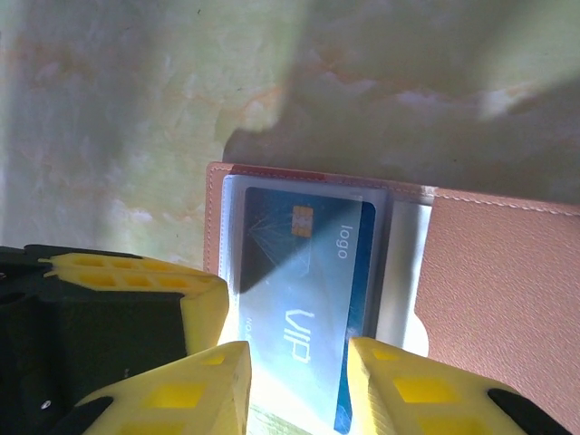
fingertips to the brown card holder at (498, 272) under 2 inches? No.
Would the gripper still be short of the blue credit card at (298, 272) after advancing 2.4 inches in the direction it points? No.
